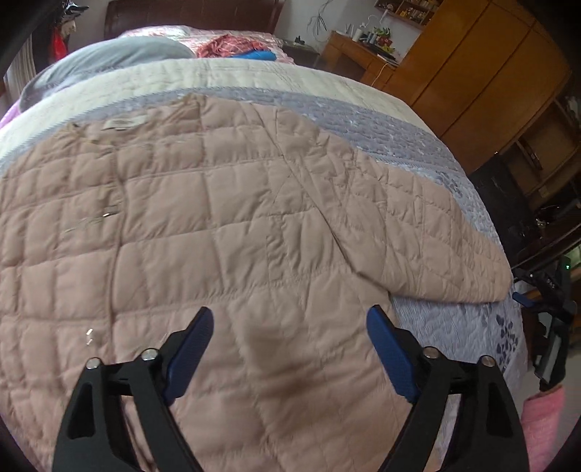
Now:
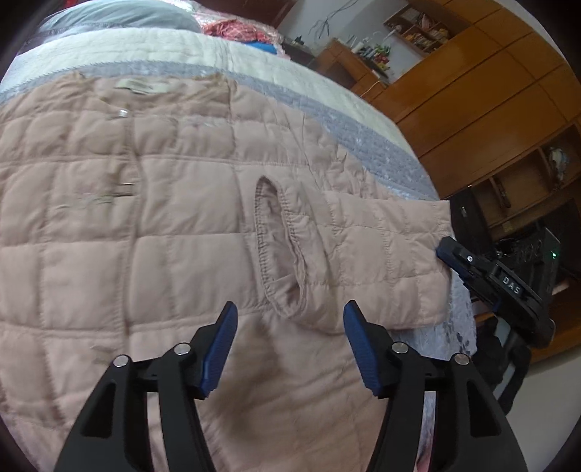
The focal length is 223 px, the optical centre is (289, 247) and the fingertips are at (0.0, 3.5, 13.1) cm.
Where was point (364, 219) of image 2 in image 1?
[348, 199]
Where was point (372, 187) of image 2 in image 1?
[365, 165]
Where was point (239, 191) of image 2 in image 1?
[207, 193]
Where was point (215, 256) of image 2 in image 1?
[181, 252]
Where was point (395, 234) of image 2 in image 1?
[396, 210]
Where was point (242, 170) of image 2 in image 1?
[212, 174]
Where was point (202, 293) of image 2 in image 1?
[171, 285]
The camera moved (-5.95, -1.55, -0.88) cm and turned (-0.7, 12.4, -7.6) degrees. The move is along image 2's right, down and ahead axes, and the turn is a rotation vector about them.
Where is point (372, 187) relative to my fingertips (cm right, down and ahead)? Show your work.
In image 1: (365, 165)
Lens distortion: small
With the camera's turn undone = (365, 165) rotated by (0.7, -12.4, 7.6) degrees = (324, 173)
Shift in x = 324 - 372 = -48 px
Pixels from centre = 324 - 289 = 35 px
Depth = (focal length * move right - pixels from centre * move ahead) / shift = (223 * (-5.95) - 35 * (-0.88)) / (-48) = (-1326.85 - (-30.8)) / (-48) = -1296.05 / (-48) = 27.0 cm
Right of the camera: about 10.9 cm
Down from the camera: about -7.8 cm
From the fingertips = (right, down, depth) - fingertips = (10.9, -7.8, 27.0) - (0.0, 3.5, 13.1) = (10.9, -11.3, 13.9) cm
Would the fingertips close on that exact spot? no
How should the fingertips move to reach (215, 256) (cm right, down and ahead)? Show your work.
In image 1: (181, 252)
Lens distortion: too large to triangulate
Depth: about 13.5 cm
Right of the camera: about -4.7 cm
Down from the camera: about 0.6 cm
From the fingertips = (right, down, depth) - fingertips = (-4.7, 0.6, 13.5) - (0.0, 3.5, 13.1) = (-4.7, -2.9, 0.4) cm
Would the fingertips close on that exact spot? no
